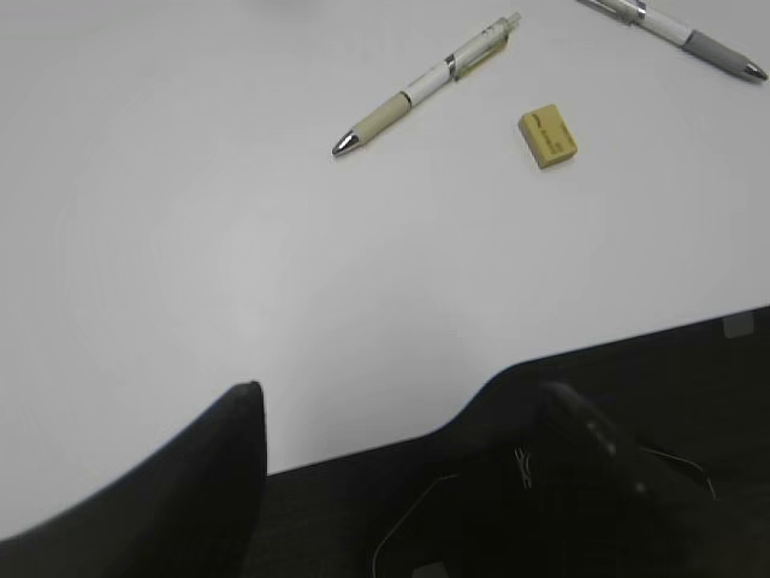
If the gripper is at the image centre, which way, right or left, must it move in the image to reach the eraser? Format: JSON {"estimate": "right"}
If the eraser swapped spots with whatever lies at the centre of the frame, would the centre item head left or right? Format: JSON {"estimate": "right"}
